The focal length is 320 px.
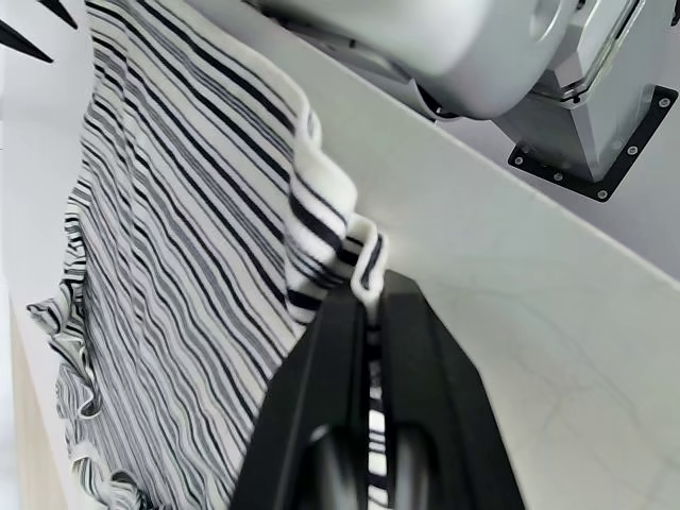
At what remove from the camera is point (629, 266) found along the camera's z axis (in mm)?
69

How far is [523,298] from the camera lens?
8.0 cm

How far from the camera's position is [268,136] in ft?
0.335

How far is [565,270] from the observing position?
75mm

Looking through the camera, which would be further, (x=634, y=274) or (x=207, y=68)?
(x=207, y=68)

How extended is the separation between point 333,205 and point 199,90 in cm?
8.5

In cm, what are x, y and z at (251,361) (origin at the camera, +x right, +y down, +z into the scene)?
(-4.0, 3.5, 12.4)

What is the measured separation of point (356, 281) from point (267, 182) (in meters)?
0.050

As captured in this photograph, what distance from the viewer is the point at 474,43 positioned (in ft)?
0.317

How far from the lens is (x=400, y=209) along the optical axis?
9.3 cm

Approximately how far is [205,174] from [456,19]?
10.2 centimetres

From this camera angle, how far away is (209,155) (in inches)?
4.98

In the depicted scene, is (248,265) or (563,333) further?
(248,265)

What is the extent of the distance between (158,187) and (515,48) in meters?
0.166

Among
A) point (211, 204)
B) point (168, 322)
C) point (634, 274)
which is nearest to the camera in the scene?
point (634, 274)

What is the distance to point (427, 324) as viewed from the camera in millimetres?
68

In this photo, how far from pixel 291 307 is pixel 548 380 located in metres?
0.071

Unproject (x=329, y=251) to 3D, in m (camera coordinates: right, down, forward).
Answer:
(-0.006, -0.006, 0.086)

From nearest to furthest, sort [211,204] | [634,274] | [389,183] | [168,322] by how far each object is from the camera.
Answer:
[634,274]
[389,183]
[211,204]
[168,322]

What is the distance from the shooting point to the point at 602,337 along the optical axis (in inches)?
2.86

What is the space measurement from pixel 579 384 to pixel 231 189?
122 mm

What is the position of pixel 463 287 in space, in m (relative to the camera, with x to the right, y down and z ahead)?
(0.030, 0.004, 0.087)

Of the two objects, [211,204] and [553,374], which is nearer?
[553,374]
